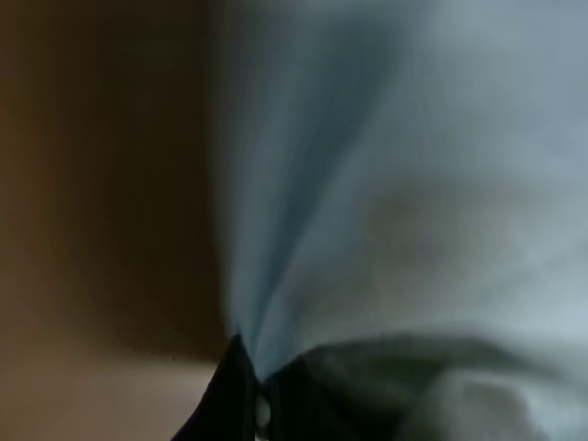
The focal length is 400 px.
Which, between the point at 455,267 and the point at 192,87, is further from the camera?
the point at 455,267

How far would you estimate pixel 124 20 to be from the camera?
0.261 feet

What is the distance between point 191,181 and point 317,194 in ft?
0.10

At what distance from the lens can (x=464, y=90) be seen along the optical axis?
0.09 m

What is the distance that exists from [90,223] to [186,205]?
24mm

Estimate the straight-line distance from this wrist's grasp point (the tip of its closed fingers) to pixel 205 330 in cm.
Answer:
1.6

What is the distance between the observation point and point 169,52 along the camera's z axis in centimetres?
8.1

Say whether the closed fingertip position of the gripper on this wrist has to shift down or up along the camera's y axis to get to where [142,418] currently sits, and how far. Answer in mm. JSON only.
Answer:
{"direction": "down", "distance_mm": 20}

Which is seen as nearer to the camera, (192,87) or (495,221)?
(192,87)

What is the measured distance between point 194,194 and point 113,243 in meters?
0.02

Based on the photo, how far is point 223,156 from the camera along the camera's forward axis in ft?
0.29

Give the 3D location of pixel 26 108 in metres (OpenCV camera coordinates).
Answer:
(-0.060, -0.025, 0.084)

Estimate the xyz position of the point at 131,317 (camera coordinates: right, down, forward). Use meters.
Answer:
(-0.041, 0.025, 0.097)

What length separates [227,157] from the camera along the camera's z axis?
87 mm

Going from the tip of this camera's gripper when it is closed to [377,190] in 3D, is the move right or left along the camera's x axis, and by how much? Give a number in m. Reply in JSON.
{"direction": "right", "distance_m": 0.029}

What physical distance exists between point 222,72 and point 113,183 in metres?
0.04

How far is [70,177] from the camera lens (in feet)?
0.29

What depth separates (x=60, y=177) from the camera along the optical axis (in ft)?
0.29

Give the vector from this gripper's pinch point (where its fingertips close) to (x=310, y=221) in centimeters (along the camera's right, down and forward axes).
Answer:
(1.3, -3.4, 0.1)

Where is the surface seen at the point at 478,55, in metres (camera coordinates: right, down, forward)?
(0.040, -0.036, 0.090)

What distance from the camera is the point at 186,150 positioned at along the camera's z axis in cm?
8.6

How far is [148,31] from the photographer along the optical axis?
80mm

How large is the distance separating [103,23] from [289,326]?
0.08 metres

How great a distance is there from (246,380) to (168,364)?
3.9 centimetres
